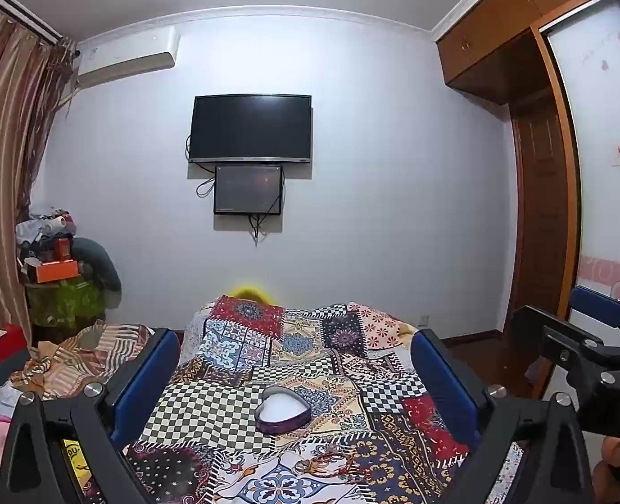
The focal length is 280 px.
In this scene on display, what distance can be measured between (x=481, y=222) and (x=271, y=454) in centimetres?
209.2

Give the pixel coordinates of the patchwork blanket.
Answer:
(294, 494)

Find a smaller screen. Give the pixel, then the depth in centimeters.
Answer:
[248, 190], 151.6 centimeters

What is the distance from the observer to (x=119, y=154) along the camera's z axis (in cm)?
143.6

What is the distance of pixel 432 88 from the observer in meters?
1.667

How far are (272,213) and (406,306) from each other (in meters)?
1.097

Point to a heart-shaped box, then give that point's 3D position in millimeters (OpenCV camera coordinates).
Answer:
(283, 413), at (-44, 287, 432)

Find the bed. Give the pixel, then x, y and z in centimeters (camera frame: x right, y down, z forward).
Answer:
(249, 458), at (-8.5, 30.6, 32.0)

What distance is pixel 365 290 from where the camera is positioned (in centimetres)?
175.9

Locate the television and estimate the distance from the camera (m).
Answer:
[250, 128], 1.478 m

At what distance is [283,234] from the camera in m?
1.645

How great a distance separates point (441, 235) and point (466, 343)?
3.116 feet

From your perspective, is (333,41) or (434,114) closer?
(333,41)

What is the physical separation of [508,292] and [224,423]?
233.5cm

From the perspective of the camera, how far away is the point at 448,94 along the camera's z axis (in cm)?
168.9

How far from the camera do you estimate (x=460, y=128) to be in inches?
67.97

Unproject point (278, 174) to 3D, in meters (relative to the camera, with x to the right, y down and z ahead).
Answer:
(-0.174, -0.444, 1.529)

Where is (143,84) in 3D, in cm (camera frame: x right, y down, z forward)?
(-113.3, -116.6, 139.9)

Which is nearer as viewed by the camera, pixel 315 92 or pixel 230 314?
pixel 230 314

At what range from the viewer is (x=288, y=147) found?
4.991ft

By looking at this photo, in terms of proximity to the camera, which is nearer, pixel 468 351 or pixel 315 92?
pixel 315 92

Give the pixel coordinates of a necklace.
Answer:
(330, 460)

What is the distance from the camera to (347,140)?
64.16 inches
